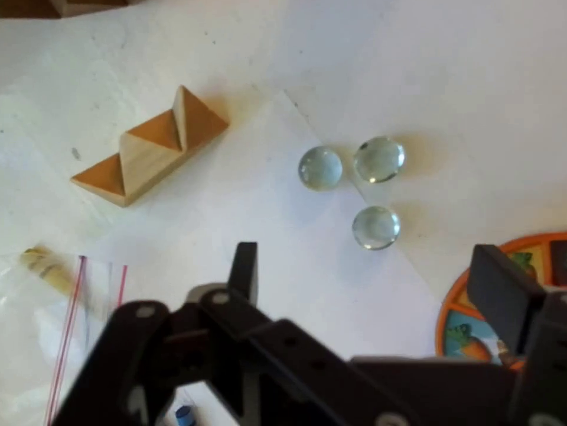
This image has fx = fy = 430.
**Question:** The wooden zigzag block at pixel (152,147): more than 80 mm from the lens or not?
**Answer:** yes

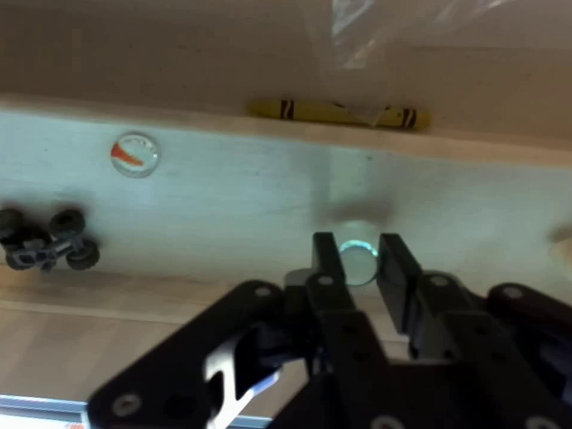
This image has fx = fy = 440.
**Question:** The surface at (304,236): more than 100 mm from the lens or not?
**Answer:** yes

